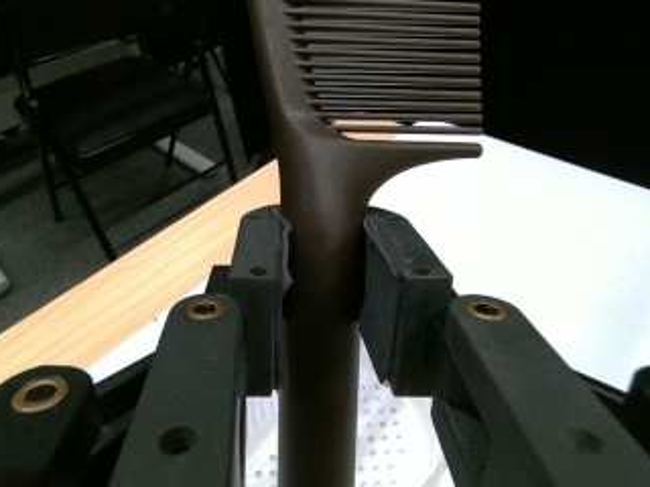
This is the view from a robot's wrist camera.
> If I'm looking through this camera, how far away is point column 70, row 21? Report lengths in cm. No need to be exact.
81 centimeters
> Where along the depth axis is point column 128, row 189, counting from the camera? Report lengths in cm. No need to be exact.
147 centimeters
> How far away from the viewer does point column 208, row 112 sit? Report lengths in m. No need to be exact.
1.10 meters
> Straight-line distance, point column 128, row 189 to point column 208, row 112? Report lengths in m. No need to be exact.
0.54 meters
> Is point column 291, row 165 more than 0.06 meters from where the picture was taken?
Yes
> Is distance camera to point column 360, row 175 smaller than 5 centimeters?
No
